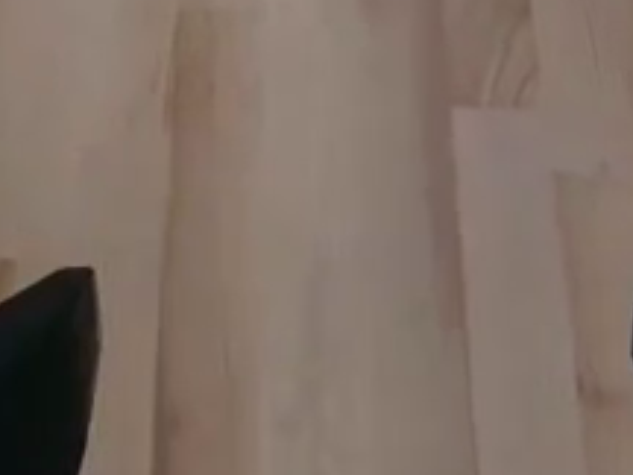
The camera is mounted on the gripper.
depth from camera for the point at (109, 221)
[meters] 0.45m
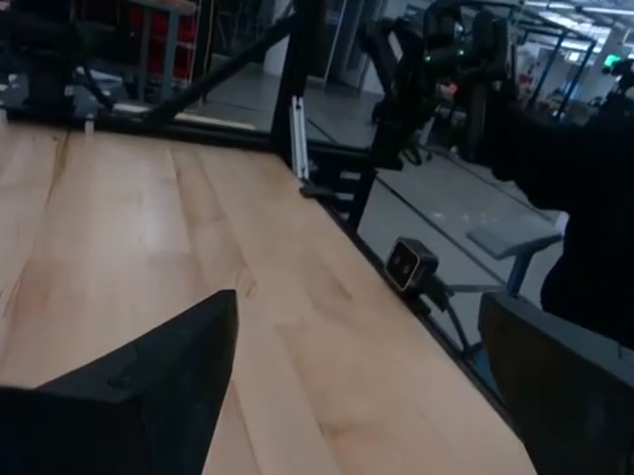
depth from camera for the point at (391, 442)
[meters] 0.28m
